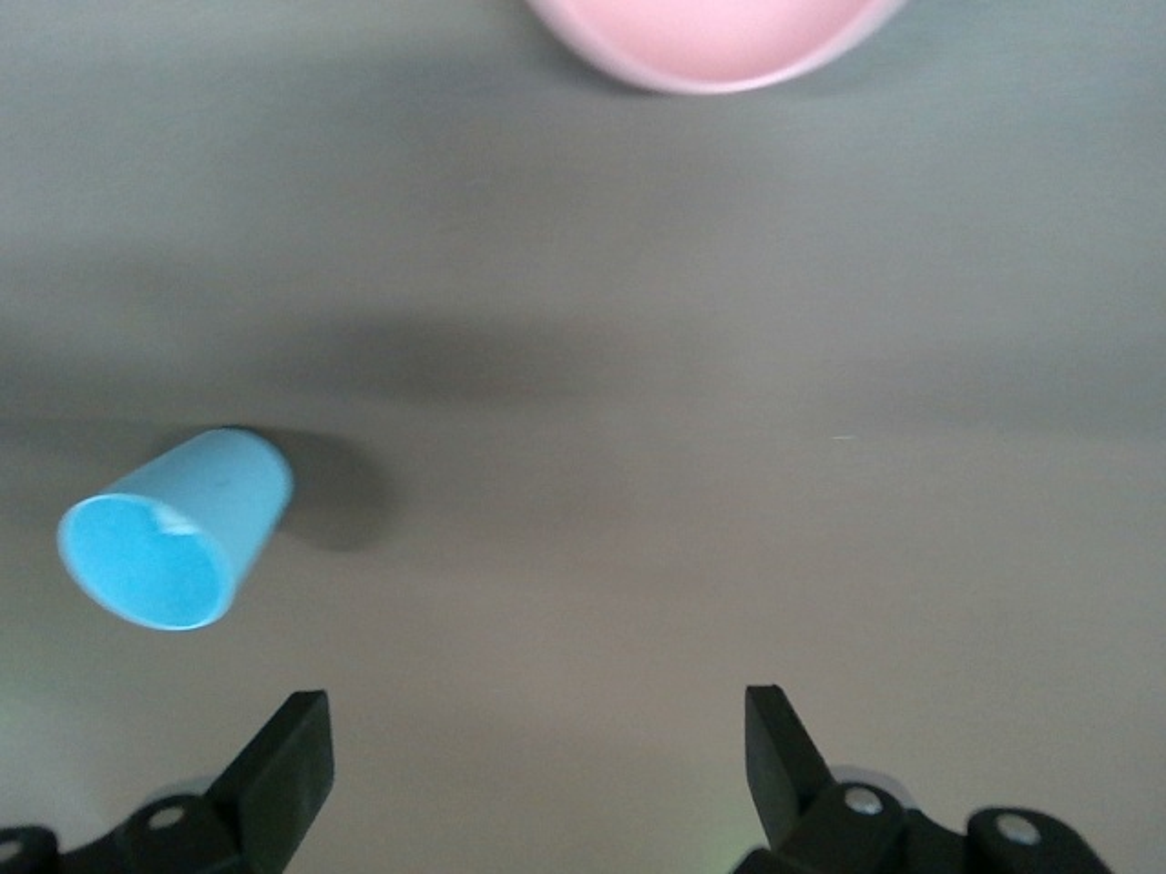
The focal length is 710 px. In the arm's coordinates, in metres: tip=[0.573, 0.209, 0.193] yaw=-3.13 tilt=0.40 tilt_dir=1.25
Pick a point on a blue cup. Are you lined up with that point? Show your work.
Blue cup: pixel (159, 547)
Going straight down, the gripper lands at: (615, 371)
Gap right in the picture ≈ -0.224 m
Gap up in the picture ≈ -0.081 m
Picture right, in the arm's axes = (cos(yaw), sin(yaw)) = (cos(-3.13), sin(-3.13)) = (-1.000, -0.012)
Picture up, in the arm's axes = (-sin(yaw), cos(yaw)) = (0.012, -1.000)
Move = gap right × picture right + gap up × picture up = -0.224 × (-1.000, -0.012) + (-0.081) × (0.012, -1.000) = (0.223, 0.084) m
New position = tip + move = (0.573, 0.209) + (0.223, 0.084) = (0.796, 0.293) m
Length of the move = √(0.223² + 0.084²) = 0.238 m
Lined up (within 0.02 m)? 0.238 ≥ 0.02, so no
